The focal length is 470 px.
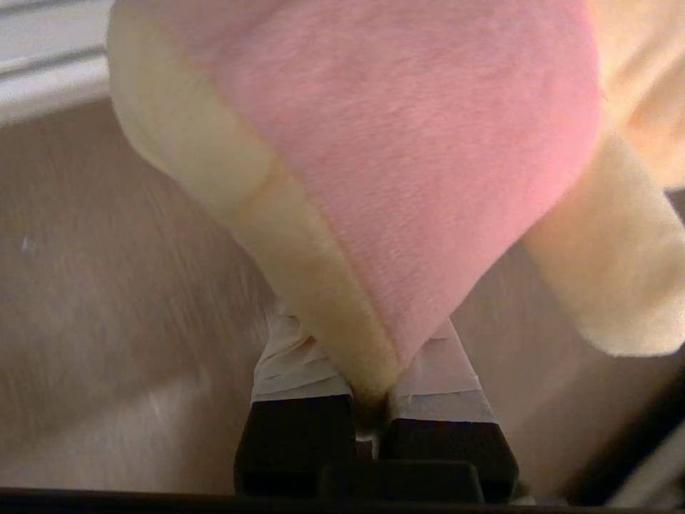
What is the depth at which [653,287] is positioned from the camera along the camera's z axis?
0.305ft

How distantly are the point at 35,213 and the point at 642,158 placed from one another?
0.455 meters

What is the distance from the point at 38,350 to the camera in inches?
16.45

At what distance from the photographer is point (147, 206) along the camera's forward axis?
1.506ft

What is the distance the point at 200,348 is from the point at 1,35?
337mm

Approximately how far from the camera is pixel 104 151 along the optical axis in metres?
0.425

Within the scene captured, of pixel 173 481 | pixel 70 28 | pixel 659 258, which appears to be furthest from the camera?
pixel 173 481

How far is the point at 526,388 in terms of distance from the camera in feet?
2.927

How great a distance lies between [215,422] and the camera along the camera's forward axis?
539mm

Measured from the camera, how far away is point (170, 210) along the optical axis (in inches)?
18.69

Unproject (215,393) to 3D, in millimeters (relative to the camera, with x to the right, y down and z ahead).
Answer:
(-150, 160, 534)

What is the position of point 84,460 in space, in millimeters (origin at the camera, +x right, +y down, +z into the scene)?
(-269, 212, 459)

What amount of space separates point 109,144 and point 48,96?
0.082m

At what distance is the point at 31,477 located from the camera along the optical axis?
43.0cm

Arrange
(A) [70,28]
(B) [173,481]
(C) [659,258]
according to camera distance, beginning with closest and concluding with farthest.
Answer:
(C) [659,258] → (A) [70,28] → (B) [173,481]

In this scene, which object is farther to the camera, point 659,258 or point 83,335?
point 83,335

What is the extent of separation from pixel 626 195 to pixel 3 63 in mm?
404

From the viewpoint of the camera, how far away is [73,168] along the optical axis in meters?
0.412

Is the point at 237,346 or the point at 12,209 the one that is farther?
the point at 237,346

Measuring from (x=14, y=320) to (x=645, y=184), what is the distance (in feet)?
1.580

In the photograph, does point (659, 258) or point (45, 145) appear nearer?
point (659, 258)

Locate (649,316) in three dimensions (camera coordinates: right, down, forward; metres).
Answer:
(0.059, 0.012, 0.094)

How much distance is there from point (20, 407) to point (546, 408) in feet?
2.888
